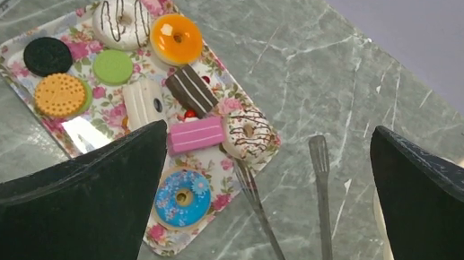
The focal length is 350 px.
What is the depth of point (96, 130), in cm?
39.7
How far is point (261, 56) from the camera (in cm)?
54.5
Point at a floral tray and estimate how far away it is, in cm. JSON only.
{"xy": [86, 132], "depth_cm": 39.2}
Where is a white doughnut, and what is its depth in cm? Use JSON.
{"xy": [122, 20], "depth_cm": 42.3}
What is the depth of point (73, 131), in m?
0.386
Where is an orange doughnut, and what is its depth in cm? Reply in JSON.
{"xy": [176, 37], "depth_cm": 45.8}
